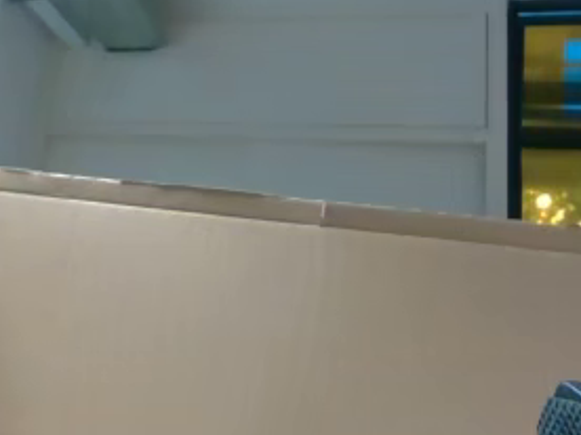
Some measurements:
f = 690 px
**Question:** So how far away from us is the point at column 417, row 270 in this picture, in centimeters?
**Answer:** approx. 85.7 cm

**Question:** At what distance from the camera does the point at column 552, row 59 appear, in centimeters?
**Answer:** approx. 273.4 cm

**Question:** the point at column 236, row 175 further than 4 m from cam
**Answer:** no

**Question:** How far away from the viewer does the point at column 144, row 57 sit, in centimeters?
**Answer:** approx. 290.3 cm

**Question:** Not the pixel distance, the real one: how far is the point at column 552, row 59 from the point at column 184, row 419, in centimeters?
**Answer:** approx. 236.7 cm

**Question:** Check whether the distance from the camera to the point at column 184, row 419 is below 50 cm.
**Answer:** no

